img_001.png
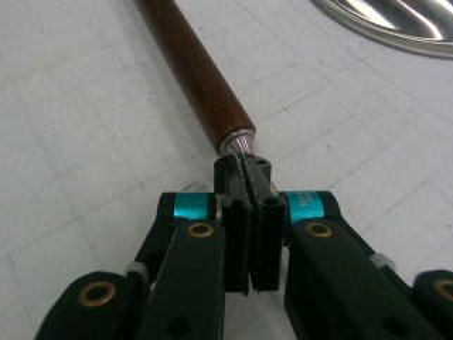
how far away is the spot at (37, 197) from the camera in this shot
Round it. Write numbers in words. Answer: eleven centimetres
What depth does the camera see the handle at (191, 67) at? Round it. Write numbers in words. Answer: twelve centimetres
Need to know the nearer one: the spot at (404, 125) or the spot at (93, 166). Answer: the spot at (93, 166)
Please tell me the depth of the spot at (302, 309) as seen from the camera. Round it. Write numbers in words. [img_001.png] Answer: seven centimetres
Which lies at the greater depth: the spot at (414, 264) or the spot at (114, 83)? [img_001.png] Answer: the spot at (114, 83)
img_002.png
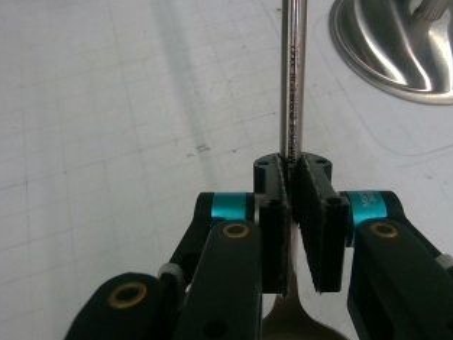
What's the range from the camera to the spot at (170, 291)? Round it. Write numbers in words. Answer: six centimetres
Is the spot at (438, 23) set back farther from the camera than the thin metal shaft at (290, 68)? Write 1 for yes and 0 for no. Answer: 1
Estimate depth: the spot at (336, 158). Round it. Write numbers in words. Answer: twenty centimetres
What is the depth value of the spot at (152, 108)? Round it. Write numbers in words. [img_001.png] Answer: thirteen centimetres
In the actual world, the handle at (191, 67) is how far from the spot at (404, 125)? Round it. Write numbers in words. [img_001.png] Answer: ten centimetres
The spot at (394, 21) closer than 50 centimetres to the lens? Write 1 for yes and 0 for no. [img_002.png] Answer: 1
